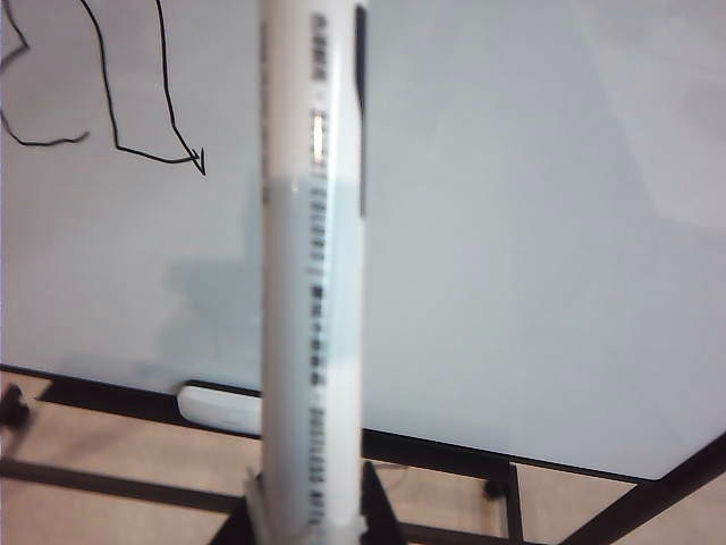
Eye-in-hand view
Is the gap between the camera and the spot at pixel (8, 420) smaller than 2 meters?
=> Yes.
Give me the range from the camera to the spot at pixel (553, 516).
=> 1.295 meters.
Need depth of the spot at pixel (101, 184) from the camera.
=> 0.407 meters.
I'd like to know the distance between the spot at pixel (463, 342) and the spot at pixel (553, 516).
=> 1.027 meters.
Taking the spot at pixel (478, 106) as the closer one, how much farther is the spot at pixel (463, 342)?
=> 0.183 meters.
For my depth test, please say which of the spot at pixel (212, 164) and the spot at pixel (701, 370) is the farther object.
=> The spot at pixel (701, 370).
